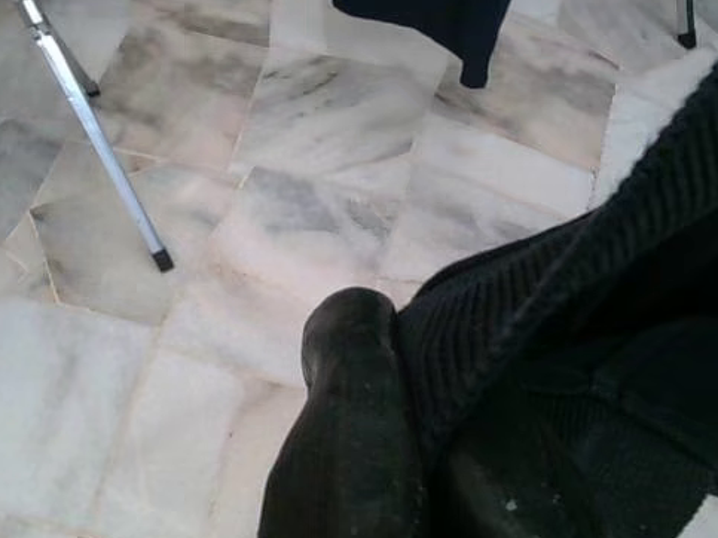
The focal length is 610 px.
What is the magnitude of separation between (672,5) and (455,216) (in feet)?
2.405

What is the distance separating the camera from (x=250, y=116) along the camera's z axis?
42.93 inches

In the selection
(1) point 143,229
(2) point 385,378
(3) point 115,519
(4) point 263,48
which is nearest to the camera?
(2) point 385,378

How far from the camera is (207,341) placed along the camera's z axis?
84.4 centimetres

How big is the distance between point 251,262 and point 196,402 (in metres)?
0.228

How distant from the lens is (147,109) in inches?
43.58

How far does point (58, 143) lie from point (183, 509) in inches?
27.03

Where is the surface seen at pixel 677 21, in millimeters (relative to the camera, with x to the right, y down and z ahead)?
(613, -476, 1185)

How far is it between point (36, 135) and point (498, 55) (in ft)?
2.822

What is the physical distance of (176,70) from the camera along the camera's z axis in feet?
3.824

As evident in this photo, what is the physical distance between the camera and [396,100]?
111.0 centimetres

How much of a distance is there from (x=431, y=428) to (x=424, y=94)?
111.1cm

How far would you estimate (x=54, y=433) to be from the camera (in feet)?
2.540

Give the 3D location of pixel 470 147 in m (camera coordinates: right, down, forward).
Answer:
(0.190, -0.205, 1.041)

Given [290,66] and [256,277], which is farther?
[290,66]

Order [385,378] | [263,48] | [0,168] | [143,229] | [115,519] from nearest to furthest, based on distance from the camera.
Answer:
[385,378]
[115,519]
[143,229]
[0,168]
[263,48]

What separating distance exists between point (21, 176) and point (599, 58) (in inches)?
41.89

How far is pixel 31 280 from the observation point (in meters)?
0.901

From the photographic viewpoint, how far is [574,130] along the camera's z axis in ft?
3.481

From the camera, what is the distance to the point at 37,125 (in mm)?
1084

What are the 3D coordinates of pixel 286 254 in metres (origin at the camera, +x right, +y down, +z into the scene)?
(-0.111, -0.020, 0.922)

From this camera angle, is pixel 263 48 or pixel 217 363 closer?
pixel 217 363
